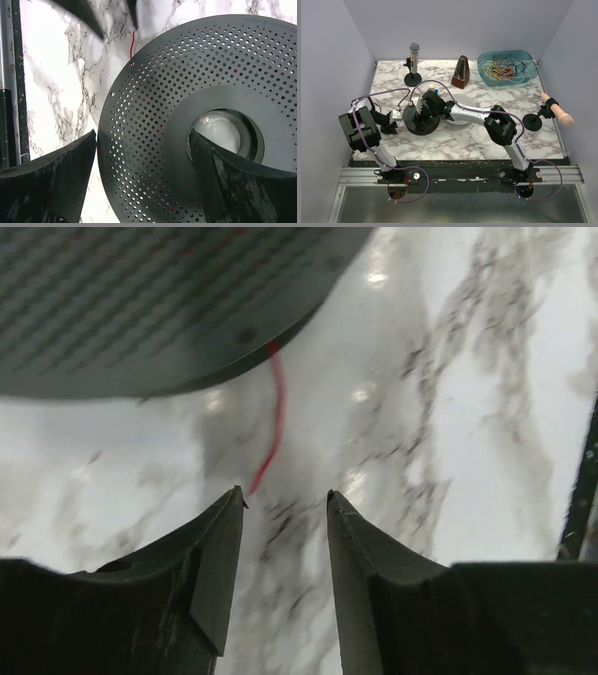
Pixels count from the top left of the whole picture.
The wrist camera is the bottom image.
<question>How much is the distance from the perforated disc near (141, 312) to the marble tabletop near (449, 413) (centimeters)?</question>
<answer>14.3 centimeters</answer>
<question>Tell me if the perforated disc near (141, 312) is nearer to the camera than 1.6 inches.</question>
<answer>no</answer>
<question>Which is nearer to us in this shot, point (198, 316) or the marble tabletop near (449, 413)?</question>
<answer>point (198, 316)</answer>
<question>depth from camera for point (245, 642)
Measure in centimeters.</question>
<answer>18.4 centimeters</answer>
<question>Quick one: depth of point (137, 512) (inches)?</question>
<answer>6.6 inches</answer>
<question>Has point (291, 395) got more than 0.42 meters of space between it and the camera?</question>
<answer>no</answer>
